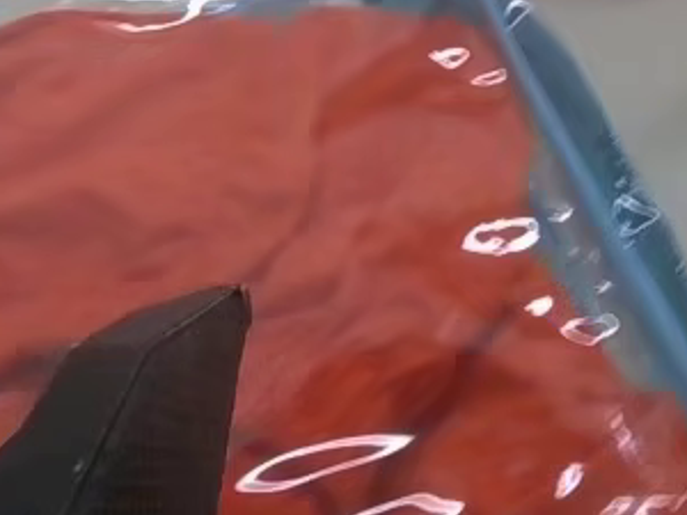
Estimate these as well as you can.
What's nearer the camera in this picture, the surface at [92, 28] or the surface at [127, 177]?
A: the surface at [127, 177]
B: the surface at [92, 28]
A

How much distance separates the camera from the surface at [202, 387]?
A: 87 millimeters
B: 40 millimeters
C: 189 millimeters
A

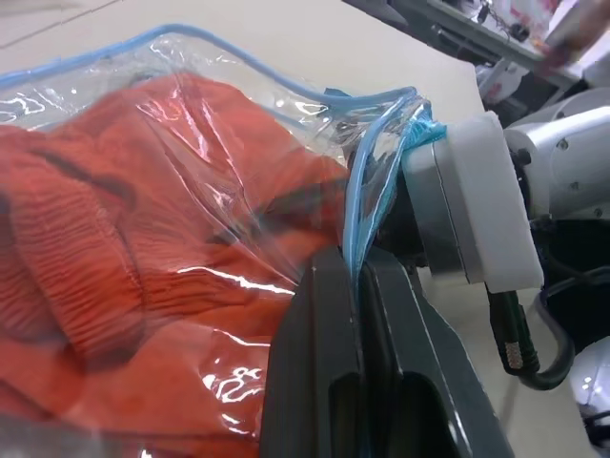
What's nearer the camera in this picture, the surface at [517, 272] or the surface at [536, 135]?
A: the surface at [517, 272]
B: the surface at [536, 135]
A

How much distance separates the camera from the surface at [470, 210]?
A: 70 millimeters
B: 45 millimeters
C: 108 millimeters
C

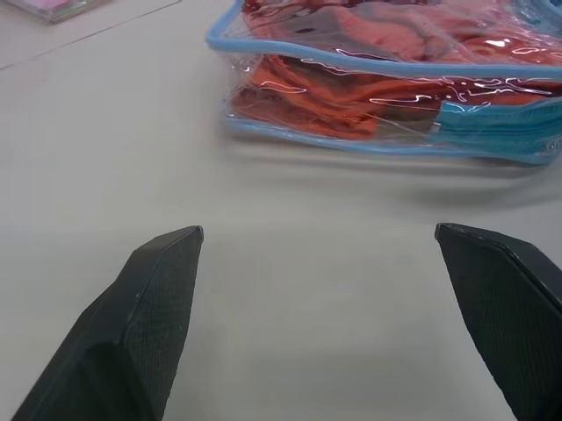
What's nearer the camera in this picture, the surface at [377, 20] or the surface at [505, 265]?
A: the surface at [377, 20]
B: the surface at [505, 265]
B

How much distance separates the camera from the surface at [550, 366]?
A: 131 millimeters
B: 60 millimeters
B

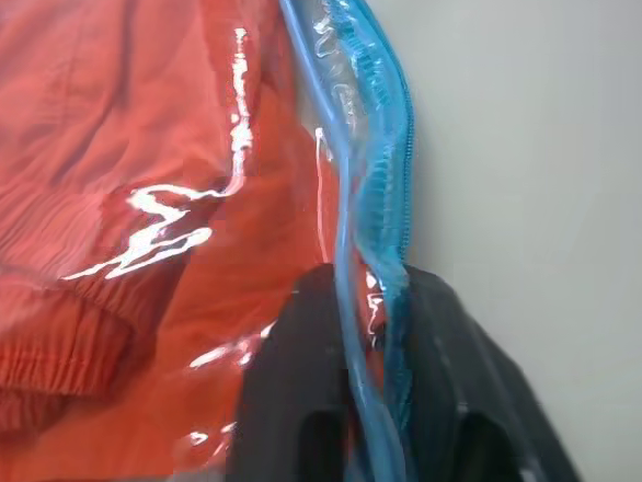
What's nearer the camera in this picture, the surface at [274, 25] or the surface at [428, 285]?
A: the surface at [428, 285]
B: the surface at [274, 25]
A

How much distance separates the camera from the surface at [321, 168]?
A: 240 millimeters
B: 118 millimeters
B

